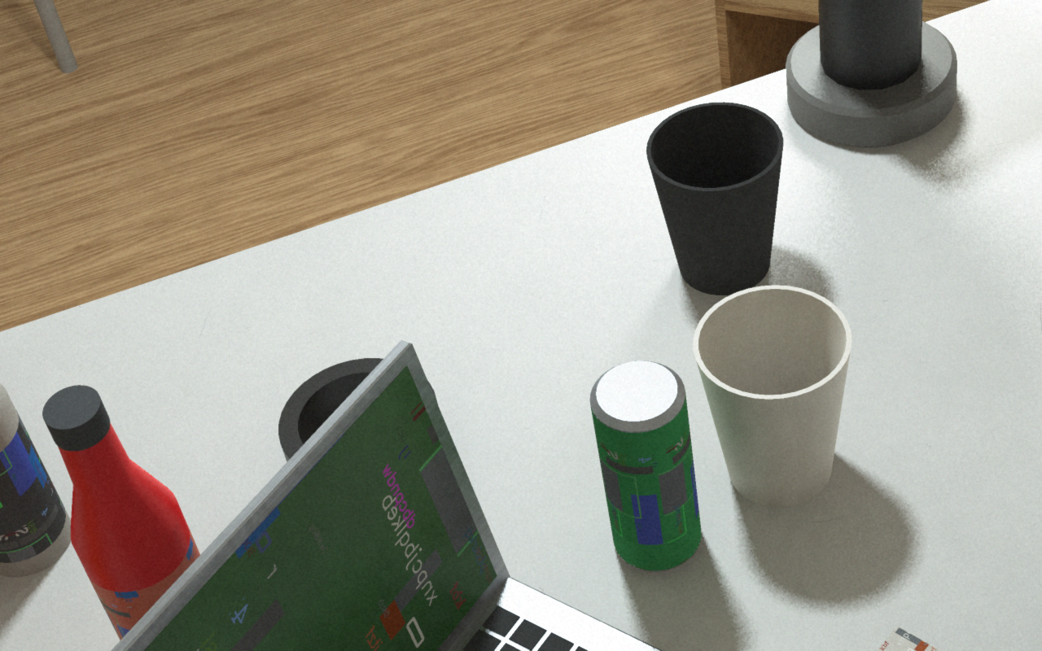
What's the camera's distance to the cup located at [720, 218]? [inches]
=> 47.0
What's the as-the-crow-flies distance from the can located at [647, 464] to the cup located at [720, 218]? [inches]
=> 8.9
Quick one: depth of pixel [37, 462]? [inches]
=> 44.9
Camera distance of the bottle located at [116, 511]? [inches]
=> 38.2
